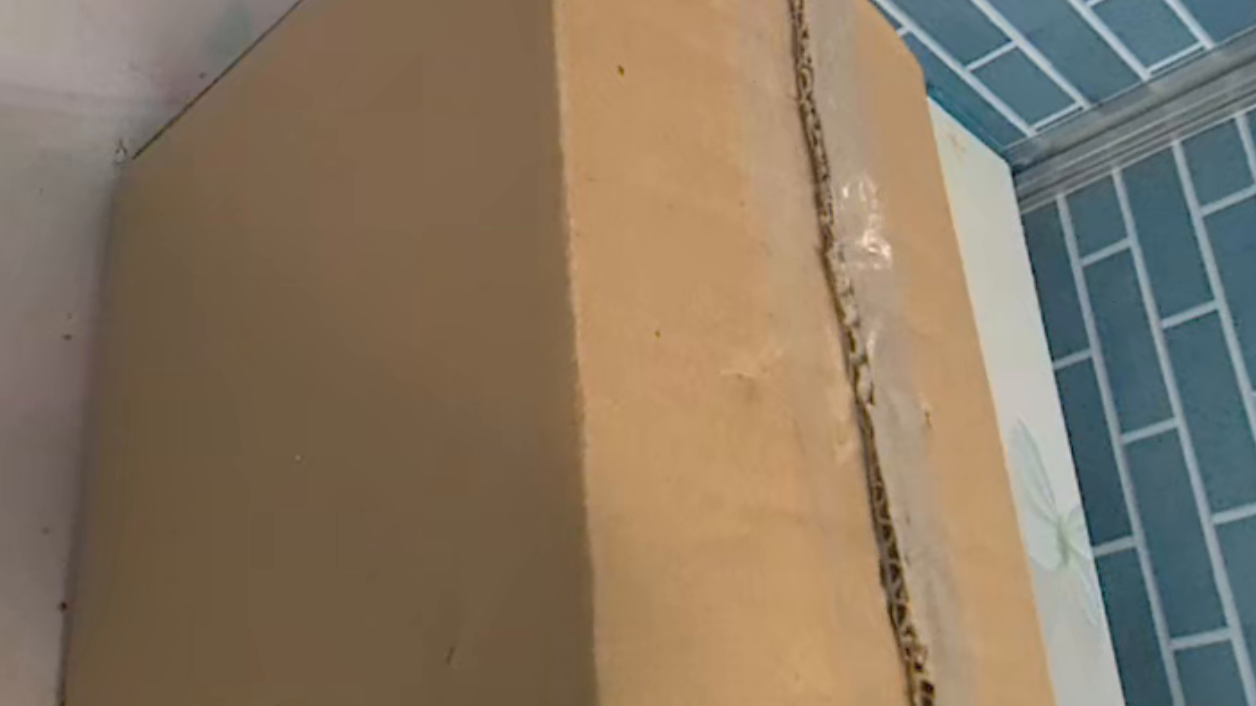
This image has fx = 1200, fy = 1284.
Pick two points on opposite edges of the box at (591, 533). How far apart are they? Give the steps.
Real span ≈ 20.2 cm
Edge pixels: (83, 533), (1018, 533)
Apparent span = 1018 - 83 = 935 px
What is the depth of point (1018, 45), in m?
0.799
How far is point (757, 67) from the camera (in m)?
0.232
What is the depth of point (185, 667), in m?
0.232
